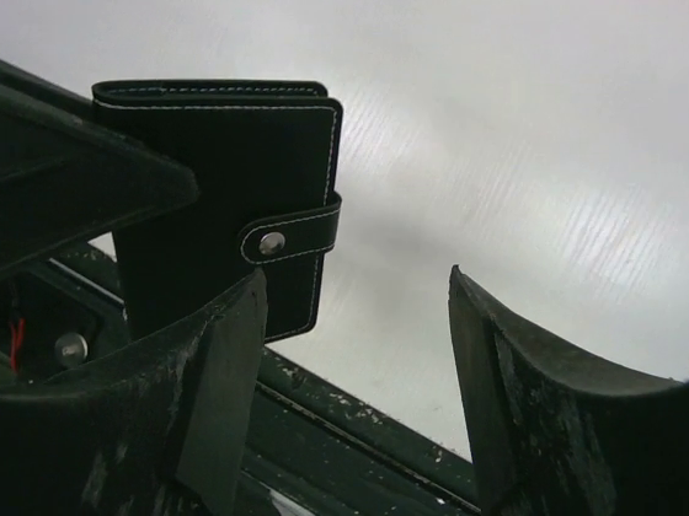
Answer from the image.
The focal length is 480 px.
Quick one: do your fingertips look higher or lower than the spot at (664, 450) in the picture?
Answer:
higher
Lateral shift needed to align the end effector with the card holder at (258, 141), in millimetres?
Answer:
left: 32mm
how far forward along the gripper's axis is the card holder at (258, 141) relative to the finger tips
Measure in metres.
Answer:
0.042m
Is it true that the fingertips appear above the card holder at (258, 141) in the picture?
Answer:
no
